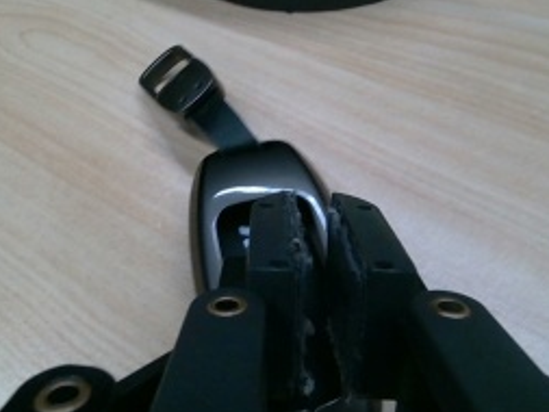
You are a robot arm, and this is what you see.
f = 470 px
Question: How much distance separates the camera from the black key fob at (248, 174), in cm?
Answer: Close to 11.4 centimeters.

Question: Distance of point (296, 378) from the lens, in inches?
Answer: Looks like 3.1 inches.

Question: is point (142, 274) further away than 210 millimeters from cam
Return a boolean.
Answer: False

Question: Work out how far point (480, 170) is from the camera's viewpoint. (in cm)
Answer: It's about 15.0 centimeters away.

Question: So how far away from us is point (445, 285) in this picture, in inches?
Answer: Approximately 5.1 inches.

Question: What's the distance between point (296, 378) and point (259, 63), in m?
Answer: Just about 0.133 meters.

